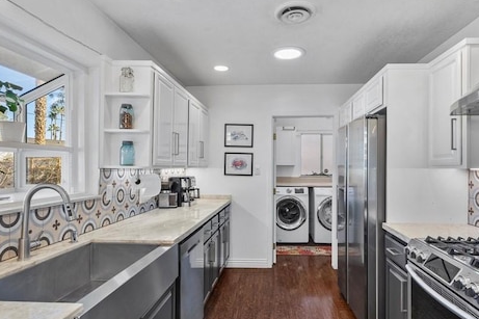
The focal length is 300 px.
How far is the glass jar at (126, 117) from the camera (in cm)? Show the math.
Opposite edges: (127, 103), (125, 129)
Physical size ≈ 18.9 cm
Apparent size = √((127 − 125)² + (129 − 103)²) = 26 px
Distance from the camera = focal length × physical size ÷ apparent size = 300 × 18.9 ÷ 26 = 218.1 cm
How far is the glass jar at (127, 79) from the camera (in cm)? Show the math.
Opposite edges: (127, 66), (126, 92)
Physical size ≈ 18.7 cm
Apparent size = √((127 − 126)² + (92 − 66)²) = 26 px
Distance from the camera = focal length × physical size ÷ apparent size = 300 × 18.7 ÷ 26 = 215.8 cm
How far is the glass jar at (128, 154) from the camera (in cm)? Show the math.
Opposite edges: (127, 140), (127, 166)
Physical size ≈ 19.2 cm
Apparent size = 166 − 140 = 26 px
Distance from the camera = focal length × physical size ÷ apparent size = 300 × 19.2 ÷ 26 = 221.5 cm
